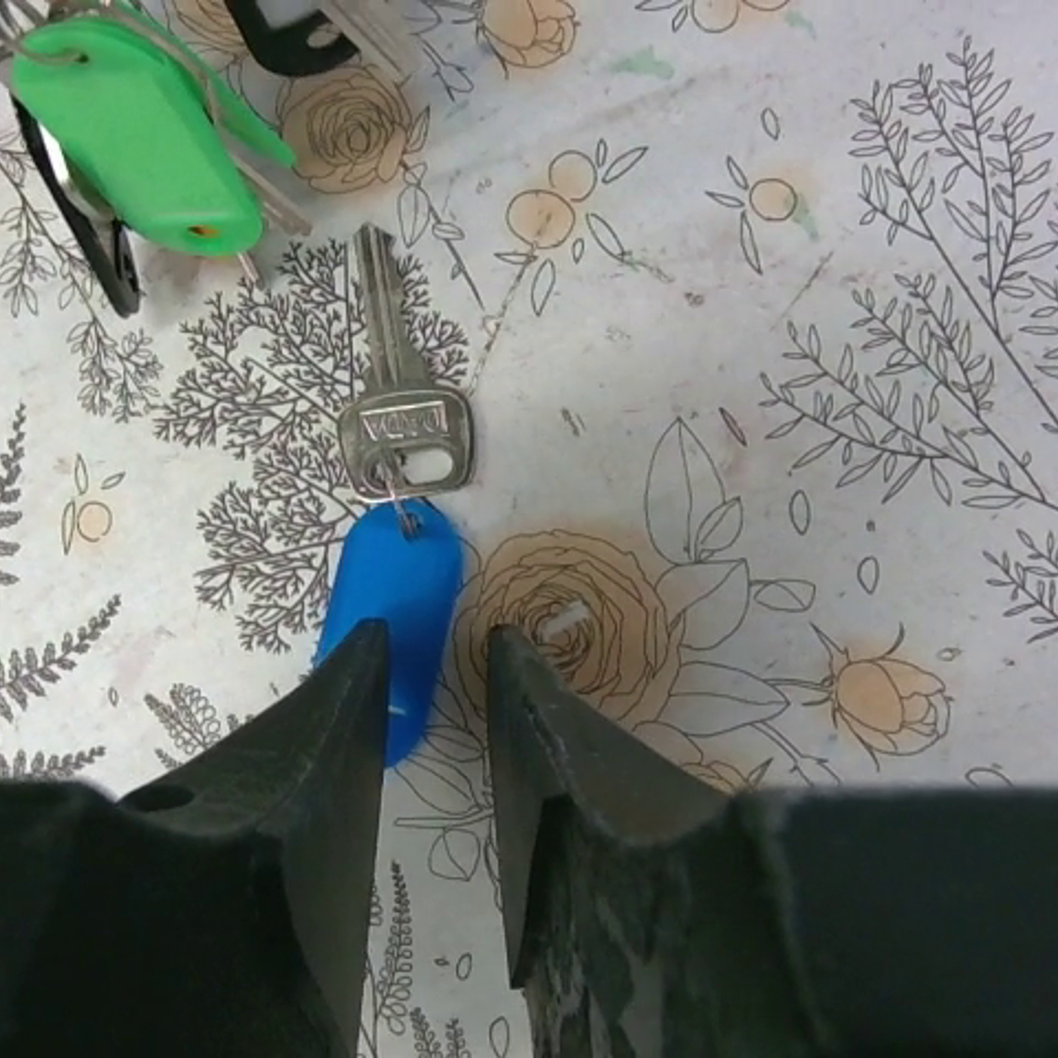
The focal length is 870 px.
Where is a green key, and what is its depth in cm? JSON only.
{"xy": [102, 76], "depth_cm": 11.5}
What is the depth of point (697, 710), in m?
0.148
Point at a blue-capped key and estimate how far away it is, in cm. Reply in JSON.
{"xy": [400, 578], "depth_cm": 14.9}
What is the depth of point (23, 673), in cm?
16.2
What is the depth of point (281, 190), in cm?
16.5
